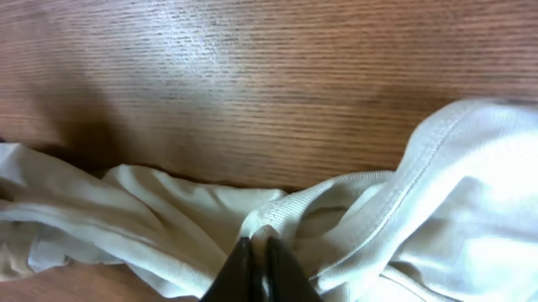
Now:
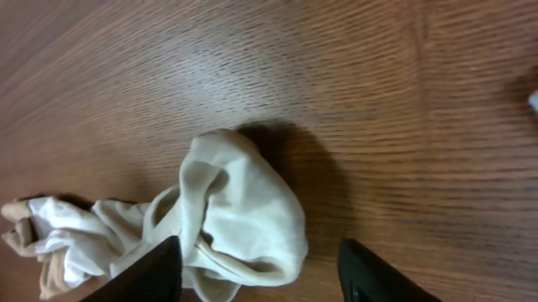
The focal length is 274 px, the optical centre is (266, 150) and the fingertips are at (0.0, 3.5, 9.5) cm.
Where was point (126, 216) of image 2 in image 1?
[190, 200]
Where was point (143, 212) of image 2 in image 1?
[228, 202]
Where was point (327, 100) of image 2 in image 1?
out of view
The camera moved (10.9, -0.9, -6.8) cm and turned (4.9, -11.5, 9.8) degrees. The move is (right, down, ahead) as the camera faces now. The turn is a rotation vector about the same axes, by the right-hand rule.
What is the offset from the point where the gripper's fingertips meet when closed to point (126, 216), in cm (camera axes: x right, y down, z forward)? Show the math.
Match in image 1: (190, 200)
Lens distortion: small
Without the rotation = (190, 200) rotated by (-4.9, 11.5, -9.8) degrees = (257, 230)
Shift in x = 257 - 126 = 131 px
Pixels from centre = 257 - 266 = -9 px
Depth = (focal length * move right - pixels from centre * move ahead) / shift = (274 * 10.9 - (-9) * (-6.8)) / 131 = (2986.6 - 61.2) / 131 = 2925.4 / 131 = 22.3 cm
Right of the camera = (x - centre x) * depth / focal length = (126 - 266) * 22.3 / 274 = -11.4 cm
Down from the camera = (y - centre y) * depth / focal length = (216 - 150) * 22.3 / 274 = 5.4 cm
From the fingertips = (right, down, depth) - fingertips = (-11.4, 5.4, 22.3) - (0.0, 3.5, 9.5) = (-11.4, 1.9, 12.8) cm
If I closed now, would that point be between the fingertips? no
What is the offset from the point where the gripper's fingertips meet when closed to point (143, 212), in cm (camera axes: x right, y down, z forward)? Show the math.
Match in image 1: (228, 202)
Lens distortion: small
Without the rotation = (228, 202) rotated by (-4.9, 11.5, -9.8) degrees = (294, 228)
Shift in x = 294 - 143 = 151 px
Pixels from centre = 294 - 266 = 28 px
Depth = (focal length * move right - pixels from centre * move ahead) / shift = (274 * 10.9 - 28 * (-6.8)) / 151 = (2986.6 - (-190.4)) / 151 = 3177 / 151 = 21.0 cm
Right of the camera: about -9.6 cm
Down from the camera: about 4.9 cm
From the fingertips = (right, down, depth) - fingertips = (-9.6, 4.9, 21.0) - (0.0, 3.5, 9.5) = (-9.6, 1.4, 11.5) cm
If I closed now, would that point be between the fingertips? no
